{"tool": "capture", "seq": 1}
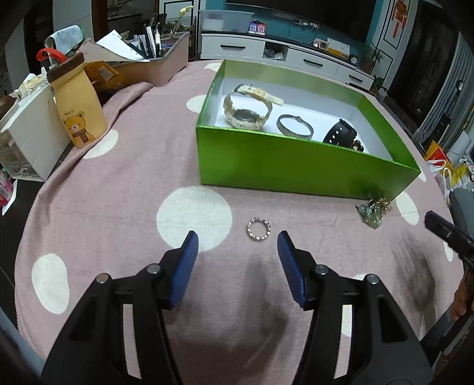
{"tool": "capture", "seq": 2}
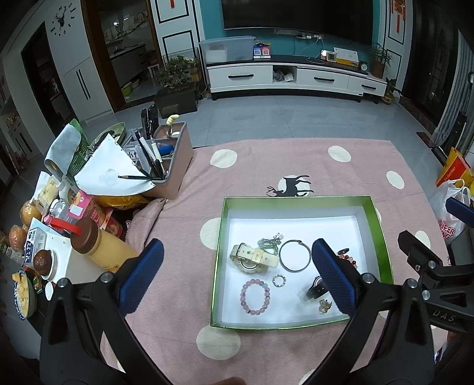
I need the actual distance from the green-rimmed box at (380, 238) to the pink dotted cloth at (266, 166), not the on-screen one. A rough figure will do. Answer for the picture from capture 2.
Looks like 12 inches.

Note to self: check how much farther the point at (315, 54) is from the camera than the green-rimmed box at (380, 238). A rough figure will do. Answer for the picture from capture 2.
My estimate is 48 inches.

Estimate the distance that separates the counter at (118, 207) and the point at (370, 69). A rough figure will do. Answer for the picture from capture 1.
Approximately 107 inches.

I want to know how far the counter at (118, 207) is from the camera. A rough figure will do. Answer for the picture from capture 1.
About 6 inches.

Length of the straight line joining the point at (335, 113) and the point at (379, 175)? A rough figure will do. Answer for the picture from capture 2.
They're about 52 inches apart.

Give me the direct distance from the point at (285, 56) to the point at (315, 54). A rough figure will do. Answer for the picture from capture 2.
Estimated: 15 inches.

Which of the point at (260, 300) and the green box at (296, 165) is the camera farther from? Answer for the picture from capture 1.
That's the green box at (296, 165).

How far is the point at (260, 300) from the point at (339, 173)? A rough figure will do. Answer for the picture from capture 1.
My estimate is 5 inches.

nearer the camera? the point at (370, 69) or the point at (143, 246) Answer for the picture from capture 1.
That would be the point at (143, 246).

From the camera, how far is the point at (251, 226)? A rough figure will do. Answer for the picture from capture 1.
Estimated at 7 inches.

